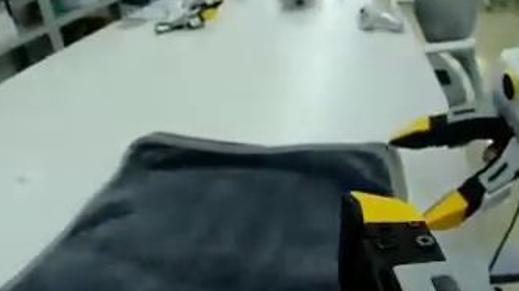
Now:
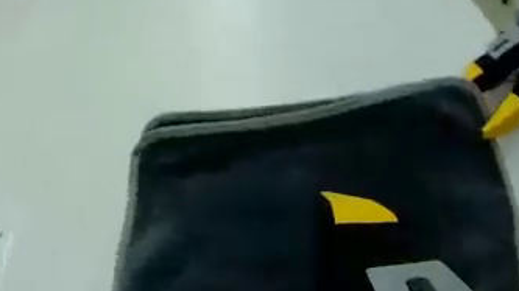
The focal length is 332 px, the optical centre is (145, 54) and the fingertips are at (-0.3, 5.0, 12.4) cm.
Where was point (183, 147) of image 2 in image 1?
[163, 150]
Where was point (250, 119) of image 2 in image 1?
[214, 144]
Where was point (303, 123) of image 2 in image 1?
[248, 154]
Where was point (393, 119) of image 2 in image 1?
[313, 165]
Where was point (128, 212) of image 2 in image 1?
[114, 175]
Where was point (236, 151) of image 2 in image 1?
[195, 162]
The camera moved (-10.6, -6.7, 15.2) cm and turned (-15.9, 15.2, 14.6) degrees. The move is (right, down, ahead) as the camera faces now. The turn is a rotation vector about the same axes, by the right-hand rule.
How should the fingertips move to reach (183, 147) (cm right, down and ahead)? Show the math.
Match in image 1: (163, 150)
Lens distortion: small
Without the rotation = (163, 150) rotated by (15.9, -15.2, -14.6) degrees = (87, 60)
Parallax in x = 87 - 183 = -96 px
Pixels from centre = 87 - 145 = -58 px
Depth = (focal length * move right - pixels from centre * move ahead) / parallax = (332 * (-10.6) - (-58) * 15.2) / (-96) = (-3519.2 - (-881.6)) / (-96) = -2637.6 / (-96) = 27.5 cm
Right of the camera ≈ 3.3 cm
Down from the camera ≈ 7.9 cm
From the fingertips = (right, down, depth) - fingertips = (3.3, 7.9, 27.5) - (-0.3, 5.0, 12.4) = (3.6, 2.9, 15.1) cm
Would closing now pinch that exact spot? no
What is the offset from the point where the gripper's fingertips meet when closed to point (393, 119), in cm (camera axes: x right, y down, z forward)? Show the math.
Match in image 1: (313, 165)
Lens distortion: too large to triangulate
Depth ≈ 21.7 cm
Right of the camera ≈ 20.8 cm
Down from the camera ≈ 5.4 cm
From the fingertips = (right, down, depth) - fingertips = (20.8, 5.4, 21.7) - (-0.3, 5.0, 12.4) = (21.1, 0.4, 9.3) cm
Would closing now pinch that exact spot? no
